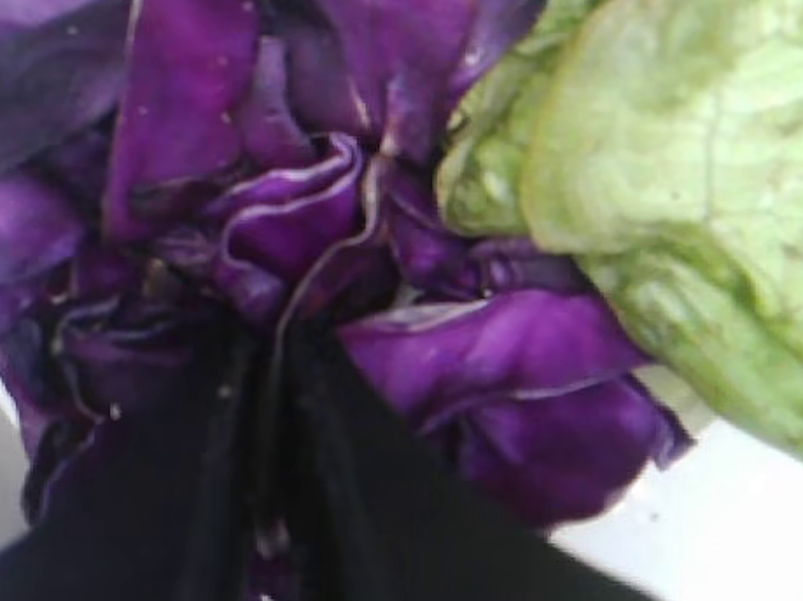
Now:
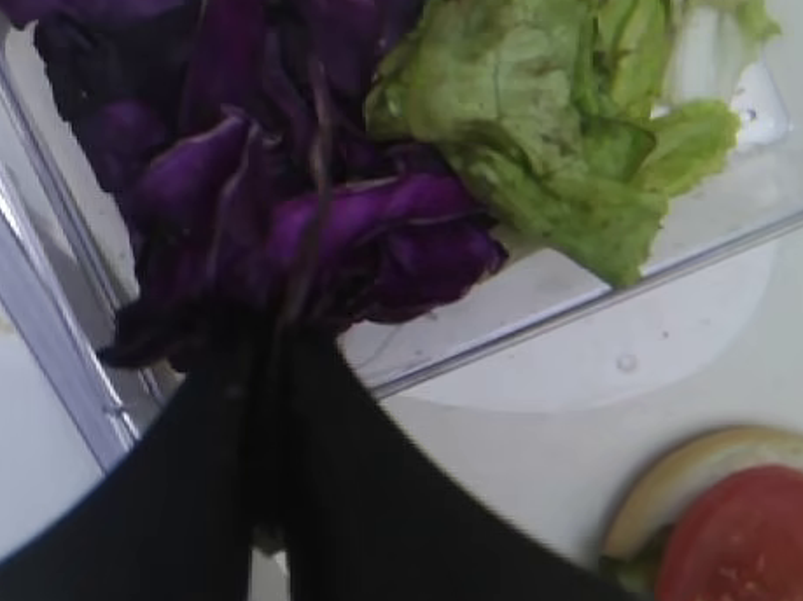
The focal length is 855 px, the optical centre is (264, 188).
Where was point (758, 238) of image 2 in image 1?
out of view
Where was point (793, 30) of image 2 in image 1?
out of view
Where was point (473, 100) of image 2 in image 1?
[660, 184]
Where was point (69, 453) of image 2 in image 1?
out of view
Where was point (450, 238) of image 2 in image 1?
[586, 403]
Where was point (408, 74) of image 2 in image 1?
[528, 126]
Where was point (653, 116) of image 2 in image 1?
out of view
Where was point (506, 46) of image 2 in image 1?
[736, 82]
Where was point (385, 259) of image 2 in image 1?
[471, 437]
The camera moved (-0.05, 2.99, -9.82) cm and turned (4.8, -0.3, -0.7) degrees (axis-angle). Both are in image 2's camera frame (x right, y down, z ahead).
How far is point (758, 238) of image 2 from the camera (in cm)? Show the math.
In image 1: out of view, so can't triangulate
Depth ~ 24.0 cm
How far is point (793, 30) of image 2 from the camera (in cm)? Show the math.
In image 1: out of view, so can't triangulate
Depth ~ 23.4 cm
